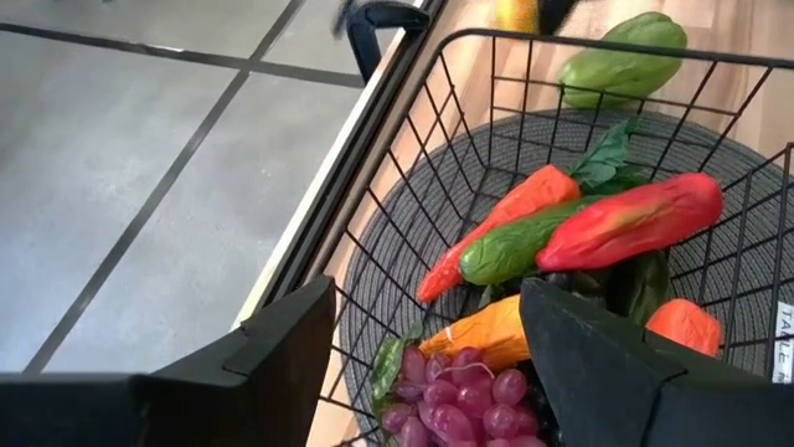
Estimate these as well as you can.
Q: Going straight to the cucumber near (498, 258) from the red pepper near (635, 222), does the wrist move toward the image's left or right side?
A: left
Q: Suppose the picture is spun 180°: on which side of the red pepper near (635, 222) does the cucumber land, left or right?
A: right
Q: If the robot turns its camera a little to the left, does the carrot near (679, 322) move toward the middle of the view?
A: no
